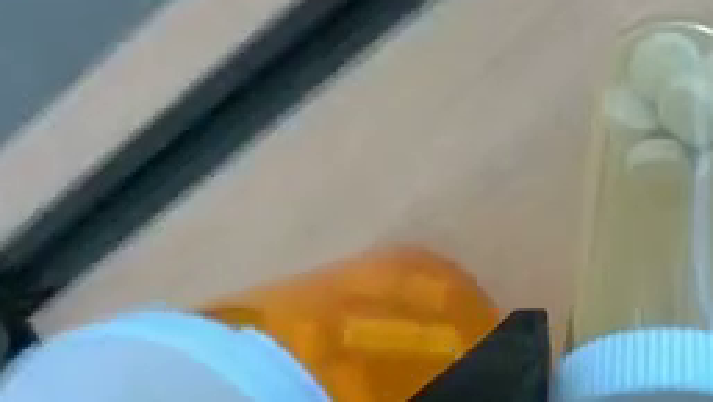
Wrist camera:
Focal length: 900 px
Query: Where along the depth axis is the surface at 148,31, counting from the camera in m? Digits only.
Result: 0.231
Query: the surface at 6,81 or the surface at 414,314 nearer to camera
Result: surface at 414,314
Query: Which is more close to camera, the surface at 23,173 or the surface at 586,128?
Result: surface at 586,128
Query: Please compute the straight-line distance between the surface at 295,322 and the surface at 148,31. I need it in m. Digits only.
Result: 0.113
Query: Need depth of the surface at 509,37 from the camera. I need it in m. Digits only.
Result: 0.146
